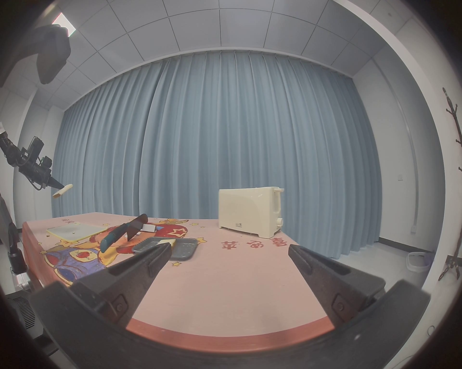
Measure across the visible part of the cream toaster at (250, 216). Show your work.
Actual size ≈ 15.1 cm
Opposite edges: (250, 233), (251, 188)
Size in the image = sqrt((251 - 250)^2 + (233 - 188)^2) = 45 px
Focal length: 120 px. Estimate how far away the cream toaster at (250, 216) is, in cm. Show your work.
Depth = focal length * actual size / size in the image = 120 * 15.1 / 45 = 40.3 cm
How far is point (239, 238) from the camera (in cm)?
38.0
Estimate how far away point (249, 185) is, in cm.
116.5
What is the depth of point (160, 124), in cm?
120.7
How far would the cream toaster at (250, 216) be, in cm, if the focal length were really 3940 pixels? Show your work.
Depth = focal length * actual size / size in the image = 3940 * 15.1 / 45 = 1322.1 cm
